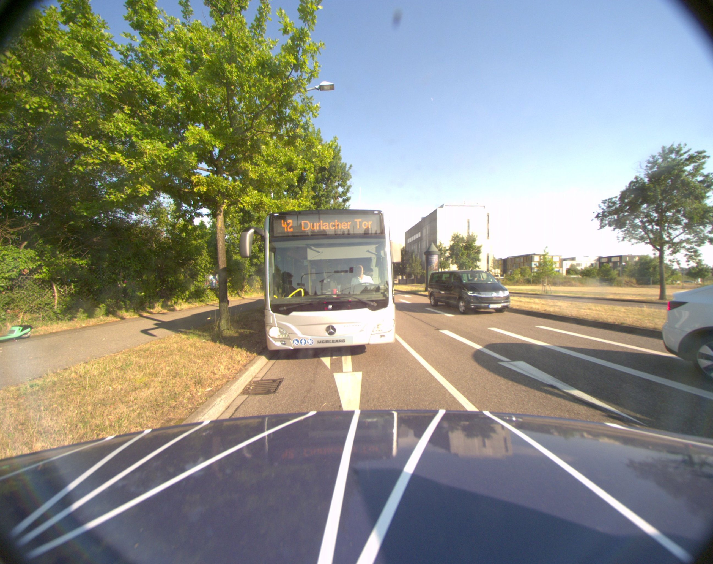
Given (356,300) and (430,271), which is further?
(430,271)

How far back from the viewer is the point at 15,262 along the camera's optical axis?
6.26 metres

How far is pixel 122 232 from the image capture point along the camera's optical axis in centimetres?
952

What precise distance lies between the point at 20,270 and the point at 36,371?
4.00 metres

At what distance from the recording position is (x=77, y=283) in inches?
309

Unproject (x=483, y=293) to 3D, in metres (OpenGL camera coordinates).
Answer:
(5.11, -0.35, -10.17)

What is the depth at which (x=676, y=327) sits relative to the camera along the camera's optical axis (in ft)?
12.4

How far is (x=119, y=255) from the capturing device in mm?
9464

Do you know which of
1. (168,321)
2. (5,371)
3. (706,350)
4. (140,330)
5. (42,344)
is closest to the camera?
(706,350)

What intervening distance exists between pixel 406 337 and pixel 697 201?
2405 centimetres

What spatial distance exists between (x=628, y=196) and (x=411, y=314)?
760 inches

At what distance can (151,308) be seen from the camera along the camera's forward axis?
10.7 m

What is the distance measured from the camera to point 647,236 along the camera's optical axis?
19131 millimetres

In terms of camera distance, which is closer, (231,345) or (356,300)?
(356,300)

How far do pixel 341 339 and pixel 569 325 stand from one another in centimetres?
814

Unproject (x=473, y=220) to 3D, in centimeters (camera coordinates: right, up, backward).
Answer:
(3581, 1998, -7748)

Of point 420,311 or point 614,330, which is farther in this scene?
point 420,311

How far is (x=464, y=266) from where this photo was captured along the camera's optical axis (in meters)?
50.0

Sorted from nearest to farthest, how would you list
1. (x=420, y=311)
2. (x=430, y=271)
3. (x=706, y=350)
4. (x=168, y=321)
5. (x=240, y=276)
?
(x=706, y=350)
(x=168, y=321)
(x=420, y=311)
(x=240, y=276)
(x=430, y=271)

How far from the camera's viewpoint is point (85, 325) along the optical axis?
785 cm

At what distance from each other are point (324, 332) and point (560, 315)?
9.44 metres

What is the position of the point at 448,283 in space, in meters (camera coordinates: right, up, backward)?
(4.37, 0.05, -12.12)

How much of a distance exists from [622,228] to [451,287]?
69.2ft
